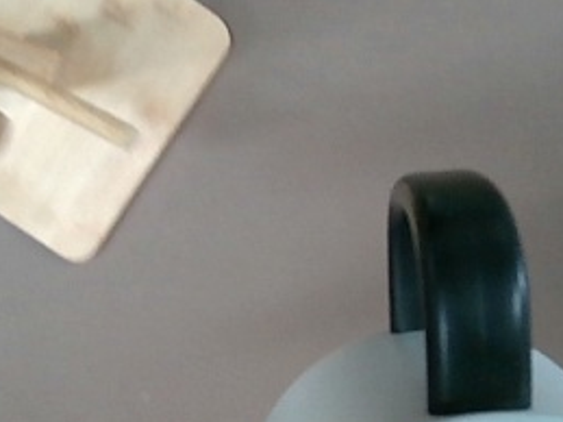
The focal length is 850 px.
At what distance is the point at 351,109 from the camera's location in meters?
0.492

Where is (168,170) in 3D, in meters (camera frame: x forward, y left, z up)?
(0.495, 0.066, 0.022)

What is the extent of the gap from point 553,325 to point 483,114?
133 mm

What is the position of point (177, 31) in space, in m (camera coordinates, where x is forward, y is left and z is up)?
(0.479, 0.058, 0.097)

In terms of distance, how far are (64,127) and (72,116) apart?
147mm

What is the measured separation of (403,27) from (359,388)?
37.2 centimetres

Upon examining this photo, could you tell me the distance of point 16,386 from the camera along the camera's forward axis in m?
0.506

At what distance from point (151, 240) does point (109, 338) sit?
0.214ft

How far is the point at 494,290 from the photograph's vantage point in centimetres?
12.1

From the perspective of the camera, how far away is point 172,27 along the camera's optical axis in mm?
479

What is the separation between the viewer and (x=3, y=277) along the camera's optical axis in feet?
1.641

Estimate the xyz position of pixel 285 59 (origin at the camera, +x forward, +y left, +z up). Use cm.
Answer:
(49.0, -0.2, 8.4)

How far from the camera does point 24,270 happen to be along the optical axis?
50.0 cm

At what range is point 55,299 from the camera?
0.501 metres

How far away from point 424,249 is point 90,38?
15.29 inches

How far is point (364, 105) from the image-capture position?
0.493 meters

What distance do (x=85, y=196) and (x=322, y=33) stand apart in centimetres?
16.3

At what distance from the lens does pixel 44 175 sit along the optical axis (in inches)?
19.13
